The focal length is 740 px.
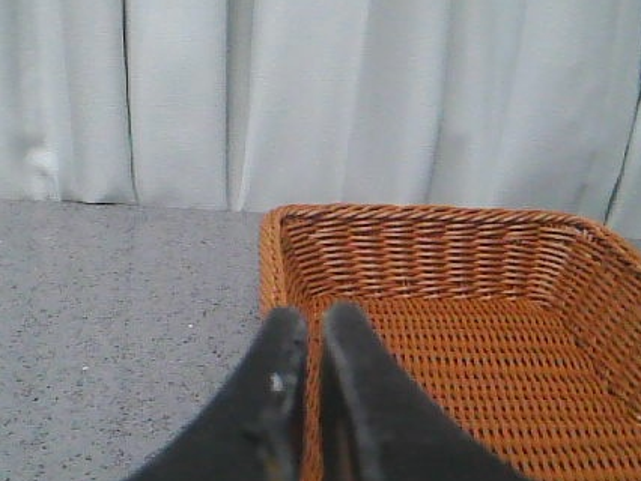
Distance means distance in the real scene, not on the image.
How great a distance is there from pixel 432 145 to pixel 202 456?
0.602 meters

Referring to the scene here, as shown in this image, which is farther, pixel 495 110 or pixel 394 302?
pixel 495 110

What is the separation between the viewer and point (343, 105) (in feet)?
2.047

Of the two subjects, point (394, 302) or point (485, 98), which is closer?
point (394, 302)

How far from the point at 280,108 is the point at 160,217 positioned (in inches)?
5.52

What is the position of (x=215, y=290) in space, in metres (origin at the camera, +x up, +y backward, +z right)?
(-0.035, -0.528, -0.074)

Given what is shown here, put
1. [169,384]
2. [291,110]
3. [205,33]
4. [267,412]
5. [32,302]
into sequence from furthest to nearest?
[291,110] > [205,33] > [32,302] > [169,384] > [267,412]

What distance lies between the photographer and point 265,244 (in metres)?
0.452

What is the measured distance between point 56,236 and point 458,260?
1.022 feet

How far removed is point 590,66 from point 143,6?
1.197 ft

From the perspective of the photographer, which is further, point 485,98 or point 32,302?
point 485,98

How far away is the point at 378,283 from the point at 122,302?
6.85 inches

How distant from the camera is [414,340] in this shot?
1.535 feet

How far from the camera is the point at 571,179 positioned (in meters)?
0.654

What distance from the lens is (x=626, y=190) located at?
0.668 meters

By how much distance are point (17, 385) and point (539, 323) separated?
323 mm

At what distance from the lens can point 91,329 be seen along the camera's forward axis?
471 mm

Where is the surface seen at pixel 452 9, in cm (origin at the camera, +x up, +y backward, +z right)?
(19.3, -61.0, 11.0)

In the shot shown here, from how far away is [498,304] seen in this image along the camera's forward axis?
0.522 metres

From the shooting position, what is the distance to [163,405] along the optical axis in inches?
16.18

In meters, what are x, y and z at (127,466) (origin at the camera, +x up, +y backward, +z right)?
(-0.108, -0.367, -0.093)

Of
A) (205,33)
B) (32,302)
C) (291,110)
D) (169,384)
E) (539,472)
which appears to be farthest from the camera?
(291,110)

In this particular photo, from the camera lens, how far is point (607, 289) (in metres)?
0.482
